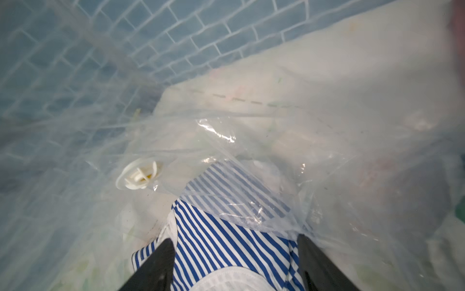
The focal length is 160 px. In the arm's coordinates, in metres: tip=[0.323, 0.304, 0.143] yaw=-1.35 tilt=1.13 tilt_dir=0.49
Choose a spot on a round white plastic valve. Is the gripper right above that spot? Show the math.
Round white plastic valve: pixel (139, 172)
Where the gripper would land: (289, 255)
Error right in the picture ≈ -0.373 m
Error up in the picture ≈ 0.188 m
Picture right, in the arm's axes = (cos(yaw), sin(yaw)) = (cos(-1.35), sin(-1.35)) = (0.219, -0.976)
Picture up, in the arm's axes = (-sin(yaw), cos(yaw)) = (0.976, 0.219)
Move = error right * picture right + error up * picture up = -0.373 * (0.219, -0.976) + 0.188 * (0.976, 0.219) = (0.102, 0.405) m
Goal = tip + move = (0.323, 0.304) + (0.102, 0.405) = (0.425, 0.709) m
Distance to move = sqrt(0.102^2 + 0.405^2) = 0.418 m
Lined up (within 0.02 m)? 0.418 >= 0.02, so no
